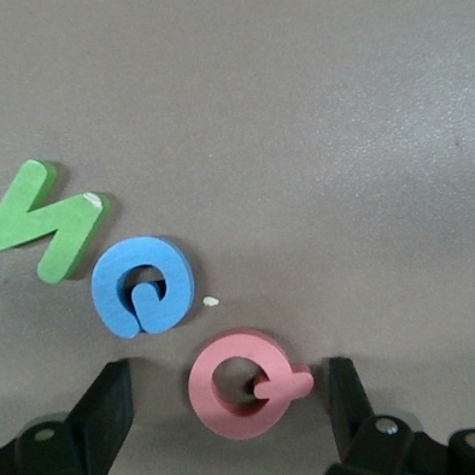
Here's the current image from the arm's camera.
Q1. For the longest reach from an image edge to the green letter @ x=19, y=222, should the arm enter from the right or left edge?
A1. right

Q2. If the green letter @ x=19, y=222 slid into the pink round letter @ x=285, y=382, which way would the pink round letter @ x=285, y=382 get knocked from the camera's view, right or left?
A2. right

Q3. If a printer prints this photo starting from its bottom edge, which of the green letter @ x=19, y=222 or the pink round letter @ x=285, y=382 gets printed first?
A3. the pink round letter

